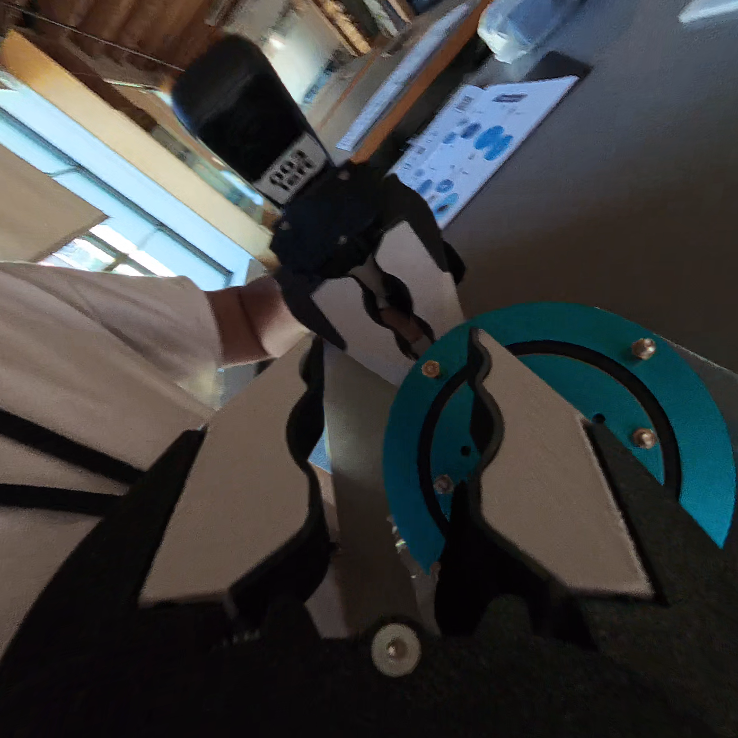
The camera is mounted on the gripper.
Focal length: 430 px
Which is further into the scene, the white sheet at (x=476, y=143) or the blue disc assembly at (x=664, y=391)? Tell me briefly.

the white sheet

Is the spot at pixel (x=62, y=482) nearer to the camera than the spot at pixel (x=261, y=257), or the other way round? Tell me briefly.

the spot at pixel (x=62, y=482)

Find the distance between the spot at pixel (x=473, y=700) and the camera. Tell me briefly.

I'd say 4.6 cm.

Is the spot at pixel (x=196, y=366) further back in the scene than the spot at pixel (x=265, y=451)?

Yes

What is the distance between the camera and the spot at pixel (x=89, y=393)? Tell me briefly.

Around 31.0 cm.

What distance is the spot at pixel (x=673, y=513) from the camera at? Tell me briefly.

Approximately 6.8 cm.

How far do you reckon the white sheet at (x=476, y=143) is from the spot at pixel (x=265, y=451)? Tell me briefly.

51.0 cm

